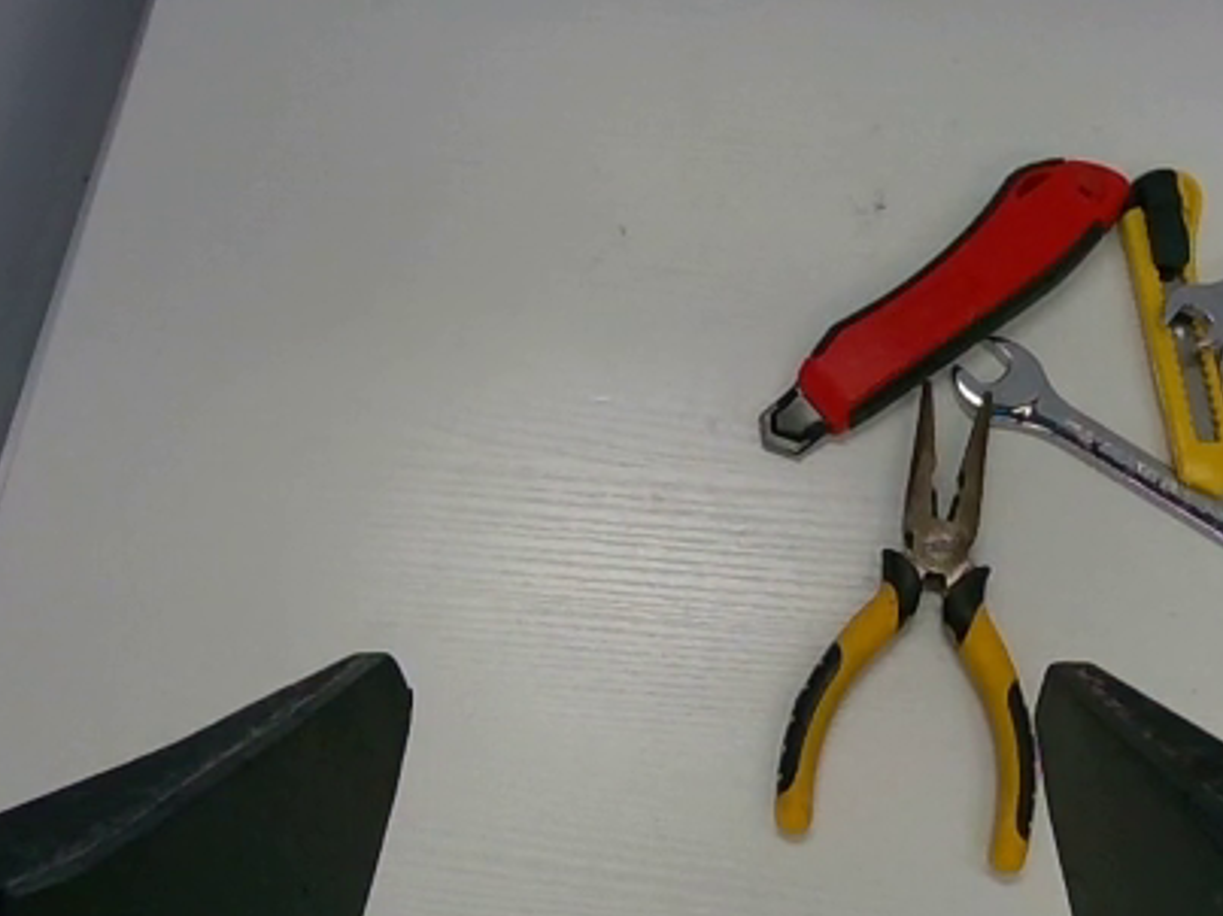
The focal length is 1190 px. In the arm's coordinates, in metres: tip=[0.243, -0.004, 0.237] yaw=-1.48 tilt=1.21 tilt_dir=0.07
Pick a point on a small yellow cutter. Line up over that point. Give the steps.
Small yellow cutter: pixel (1163, 210)
Spot straight below the gripper: (715, 844)
Offset right in the image ≈ 0.158 m
Offset up in the image ≈ 0.222 m
Image right, in the arm's axes = (cos(yaw), sin(yaw)) = (cos(-1.48), sin(-1.48)) = (0.091, -0.996)
Image up, in the arm's axes = (-sin(yaw), cos(yaw)) = (0.996, 0.091)
Move = offset right × image right + offset up × image up = 0.158 × (0.091, -0.996) + 0.222 × (0.996, 0.091) = (0.235, -0.137) m
Target = tip + move = (0.243, -0.004) + (0.235, -0.137) = (0.478, -0.141) m
Length of the move = √(0.235² + (-0.137)²) = 0.272 m
Lined up to begin with (within 0.02 m)? 0.272 ≥ 0.02, so no
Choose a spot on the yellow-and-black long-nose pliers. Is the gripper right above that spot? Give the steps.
Yellow-and-black long-nose pliers: pixel (936, 559)
Spot straight below the gripper: (715, 844)
Offset right in the image ≈ 0.071 m
Offset up in the image ≈ 0.091 m
Image right, in the arm's axes = (cos(yaw), sin(yaw)) = (cos(-1.48), sin(-1.48)) = (0.091, -0.996)
Image up, in the arm's axes = (-sin(yaw), cos(yaw)) = (0.996, 0.091)
Move = offset right × image right + offset up × image up = 0.071 × (0.091, -0.996) + 0.091 × (0.996, 0.091) = (0.097, -0.062) m
Target = tip + move = (0.243, -0.004) + (0.097, -0.062) = (0.340, -0.066) m
Length of the move = √(0.097² + (-0.062)²) = 0.115 m
Lined up (within 0.02 m)? 0.115 ≥ 0.02, so no
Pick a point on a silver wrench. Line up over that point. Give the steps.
Silver wrench: pixel (1024, 395)
Spot straight below the gripper: (715, 844)
Offset right in the image ≈ 0.104 m
Offset up in the image ≈ 0.151 m
Image right, in the arm's axes = (cos(yaw), sin(yaw)) = (cos(-1.48), sin(-1.48)) = (0.091, -0.996)
Image up, in the arm's axes = (-sin(yaw), cos(yaw)) = (0.996, 0.091)
Move = offset right × image right + offset up × image up = 0.104 × (0.091, -0.996) + 0.151 × (0.996, 0.091) = (0.160, -0.090) m
Target = tip + move = (0.243, -0.004) + (0.160, -0.090) = (0.403, -0.094) m
Length of the move = √(0.160² + (-0.090)²) = 0.184 m
Lined up to begin with (within 0.02 m)? 0.184 ≥ 0.02, so no
